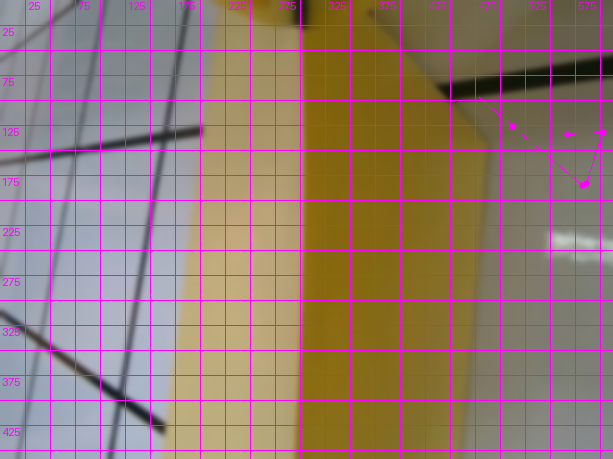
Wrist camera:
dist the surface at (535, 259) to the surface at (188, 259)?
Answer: 4.5 inches.
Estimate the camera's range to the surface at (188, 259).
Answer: 6.9 inches.
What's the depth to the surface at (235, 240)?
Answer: 6.1 inches.
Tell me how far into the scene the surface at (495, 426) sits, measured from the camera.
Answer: 3.7 inches.
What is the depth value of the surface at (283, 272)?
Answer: 5.4 inches.
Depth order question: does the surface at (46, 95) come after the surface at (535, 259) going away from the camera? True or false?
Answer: True.
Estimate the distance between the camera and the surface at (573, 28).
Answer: 3.6 inches.
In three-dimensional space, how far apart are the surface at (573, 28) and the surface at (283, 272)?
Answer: 3.3 inches.
